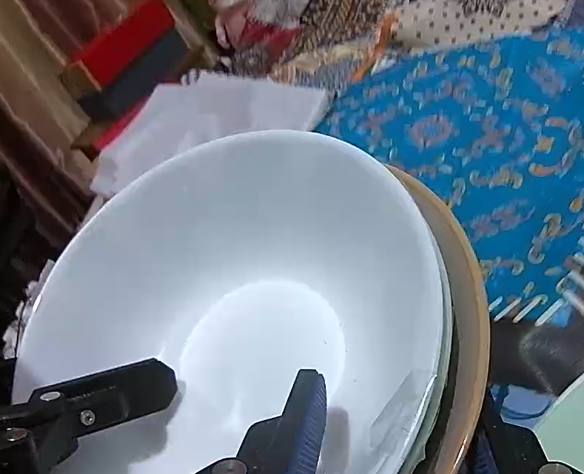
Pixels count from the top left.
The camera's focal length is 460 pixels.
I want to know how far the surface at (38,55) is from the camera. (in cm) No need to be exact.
About 134 cm.
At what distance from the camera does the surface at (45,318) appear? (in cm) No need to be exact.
About 16 cm.
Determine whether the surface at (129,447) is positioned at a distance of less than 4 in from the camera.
No.
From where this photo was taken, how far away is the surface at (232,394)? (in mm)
About 154 mm.
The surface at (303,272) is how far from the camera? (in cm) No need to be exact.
About 16 cm.
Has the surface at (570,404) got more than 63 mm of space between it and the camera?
Yes.
